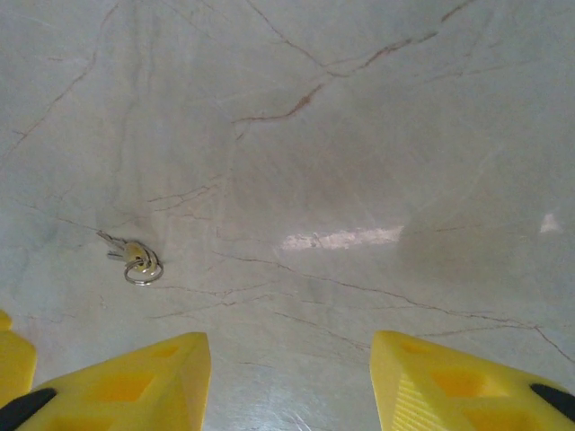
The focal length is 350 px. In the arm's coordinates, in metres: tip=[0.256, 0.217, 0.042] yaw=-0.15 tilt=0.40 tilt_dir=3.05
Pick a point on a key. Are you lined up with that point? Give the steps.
Key: pixel (135, 258)
Spot straight below the gripper: (325, 280)
Error right in the image: about -0.087 m
Error up in the image: about -0.014 m, after correcting for the viewing angle (in raw pixels, the point is above the landing spot)
Image right, in the arm's axes = (cos(yaw), sin(yaw)) = (cos(-0.15), sin(-0.15)) = (0.989, -0.149)
Image up, in the arm's axes = (-sin(yaw), cos(yaw)) = (0.149, 0.989)
Move = error right * image right + error up * image up = -0.087 * (0.989, -0.149) + (-0.014) * (0.149, 0.989) = (-0.088, -0.001) m
Target = tip + move = (0.256, 0.217) + (-0.088, -0.001) = (0.168, 0.216) m
Distance to move = sqrt((-0.088)^2 + (-0.001)^2) = 0.088 m
Lined up (within 0.02 m)? 0.088 >= 0.02, so no
